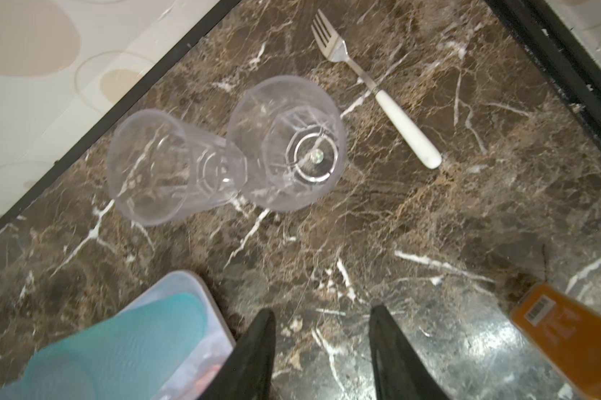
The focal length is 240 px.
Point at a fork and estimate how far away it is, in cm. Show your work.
Pixel: (374, 88)
Edge pixels: (312, 22), (435, 167)
Size in pixels = √((435 − 312)² + (167 − 22)²) = 190 px
True size ≈ 17.8 cm
Distance = focal length × true size / size in pixels = 240 × 17.8 / 190 = 22.5 cm
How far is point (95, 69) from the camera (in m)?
0.292
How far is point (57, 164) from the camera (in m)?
0.357
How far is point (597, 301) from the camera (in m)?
0.192
